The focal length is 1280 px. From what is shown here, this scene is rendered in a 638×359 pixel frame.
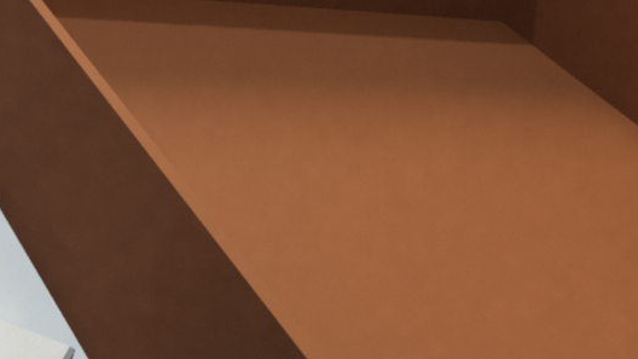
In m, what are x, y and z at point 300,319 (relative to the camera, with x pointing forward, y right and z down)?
(0.448, -0.007, 0.049)

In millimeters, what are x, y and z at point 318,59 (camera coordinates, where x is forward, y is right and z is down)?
(659, 0, -61)

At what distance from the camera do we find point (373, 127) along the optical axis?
0.608 meters

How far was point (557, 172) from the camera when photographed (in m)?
0.631

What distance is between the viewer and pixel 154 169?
360 millimetres

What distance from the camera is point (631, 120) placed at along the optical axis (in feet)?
2.385

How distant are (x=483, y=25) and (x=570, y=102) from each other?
0.093 metres

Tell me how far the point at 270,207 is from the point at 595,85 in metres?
0.305

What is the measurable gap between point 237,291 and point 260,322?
0.041 feet

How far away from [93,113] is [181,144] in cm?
14.2

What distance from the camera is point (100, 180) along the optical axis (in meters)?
0.387

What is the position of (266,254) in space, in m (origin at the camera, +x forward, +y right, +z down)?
(0.478, -0.020, 0.028)

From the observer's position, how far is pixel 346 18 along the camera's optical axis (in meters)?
0.725

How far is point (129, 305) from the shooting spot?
1.225ft

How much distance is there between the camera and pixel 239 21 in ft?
2.200

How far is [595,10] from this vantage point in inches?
29.41
